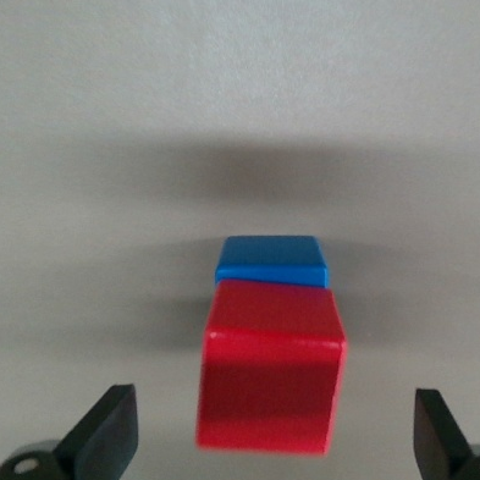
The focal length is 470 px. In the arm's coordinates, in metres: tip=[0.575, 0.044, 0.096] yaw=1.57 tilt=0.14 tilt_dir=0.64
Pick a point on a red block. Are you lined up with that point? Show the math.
Red block: at (272, 364)
Going straight down, the gripper lands at: (279, 393)
Error right in the picture ≈ -0.002 m
Error up in the picture ≈ 0.012 m
Picture right, in the arm's axes = (cos(yaw), sin(yaw)) = (cos(1.57), sin(1.57)) = (0.001, 1.000)
Picture up, in the arm's axes = (-sin(yaw), cos(yaw)) = (-1.000, 0.001)
Move = error right × picture right + error up × picture up = -0.002 × (0.001, 1.000) + 0.012 × (-1.000, 0.001) = (-0.012, -0.002) m
New position = tip + move = (0.575, 0.044) + (-0.012, -0.002) = (0.563, 0.042) m
Length of the move = √((-0.012)² + (-0.002)²) = 0.012 m
Lined up (within 0.02 m)? 0.012 < 0.02, so yes
